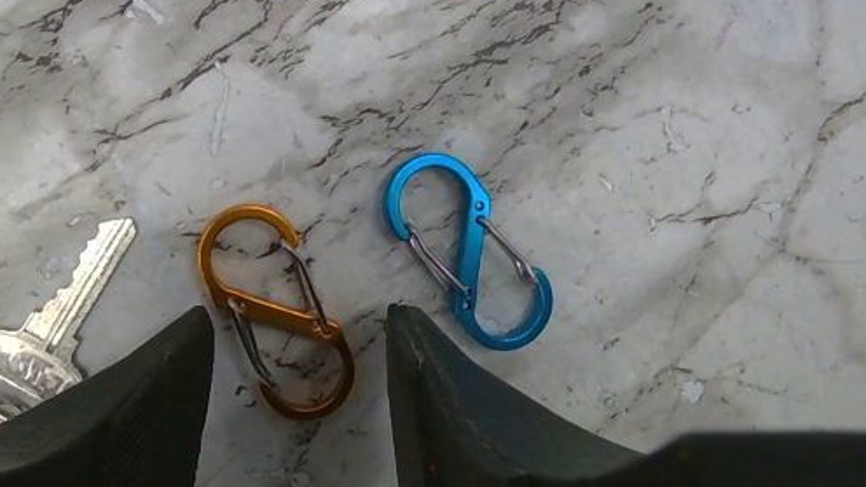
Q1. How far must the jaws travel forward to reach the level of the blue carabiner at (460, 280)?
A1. 1.0 centimetres

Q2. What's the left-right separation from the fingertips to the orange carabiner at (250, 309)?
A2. 1.1 centimetres to the left

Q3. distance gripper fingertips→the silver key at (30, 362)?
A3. 5.9 centimetres

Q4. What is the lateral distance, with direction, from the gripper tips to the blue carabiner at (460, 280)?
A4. 3.6 centimetres to the right

